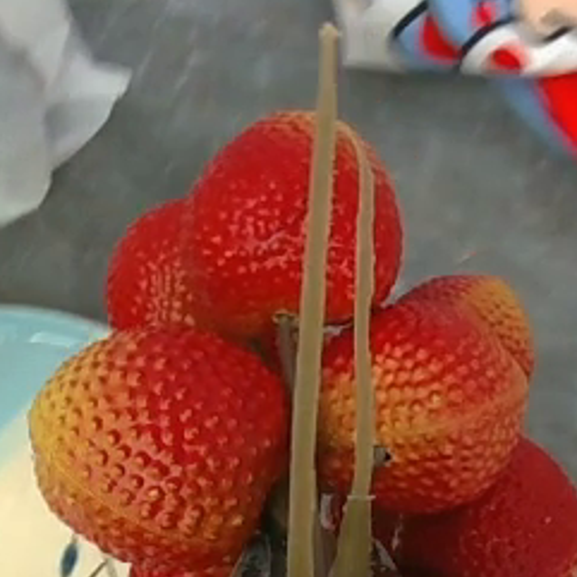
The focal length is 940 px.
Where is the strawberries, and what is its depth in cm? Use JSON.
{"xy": [199, 429], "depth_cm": 13.1}
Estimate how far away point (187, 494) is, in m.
0.130
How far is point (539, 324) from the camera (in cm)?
35.6
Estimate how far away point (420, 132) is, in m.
0.356
